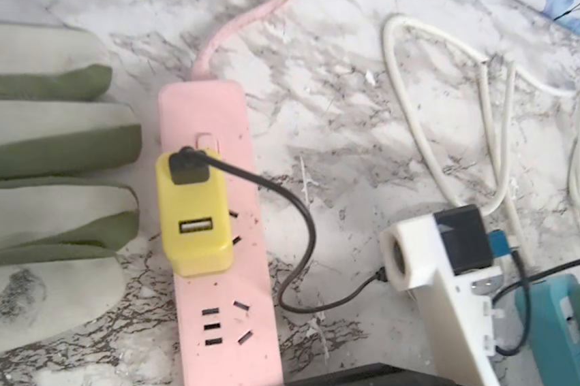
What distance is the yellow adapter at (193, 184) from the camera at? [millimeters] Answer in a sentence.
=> From the lens, the yellow adapter at (193, 184) is about 179 mm away.
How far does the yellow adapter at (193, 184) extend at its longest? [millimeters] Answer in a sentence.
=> Physically, the yellow adapter at (193, 184) is about 44 mm in length.
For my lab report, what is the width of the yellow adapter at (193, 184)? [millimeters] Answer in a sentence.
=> From the image, the width of the yellow adapter at (193, 184) is estimated at 26 mm.
